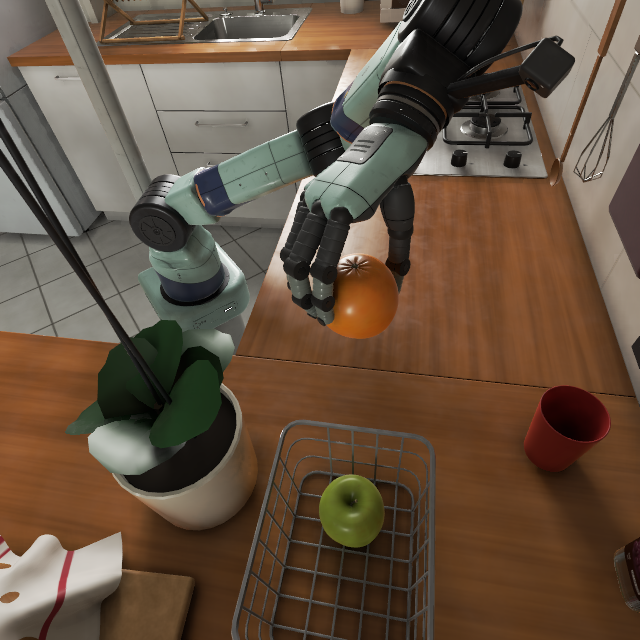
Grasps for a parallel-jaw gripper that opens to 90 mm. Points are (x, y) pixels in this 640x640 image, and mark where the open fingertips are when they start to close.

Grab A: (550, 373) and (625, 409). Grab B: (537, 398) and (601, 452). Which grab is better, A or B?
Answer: B

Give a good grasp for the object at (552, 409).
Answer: [[529, 402], [604, 450]]

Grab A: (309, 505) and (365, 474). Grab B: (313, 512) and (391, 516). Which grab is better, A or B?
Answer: B

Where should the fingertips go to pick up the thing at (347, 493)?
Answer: [[312, 513], [391, 510]]

